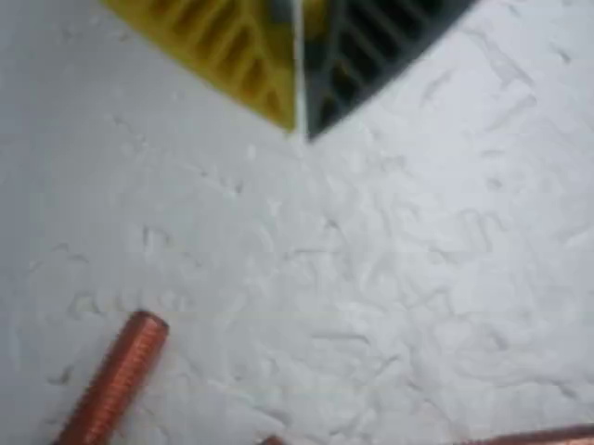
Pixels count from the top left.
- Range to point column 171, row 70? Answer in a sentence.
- The estimated depth of point column 171, row 70 from the camera is 0.178 meters.
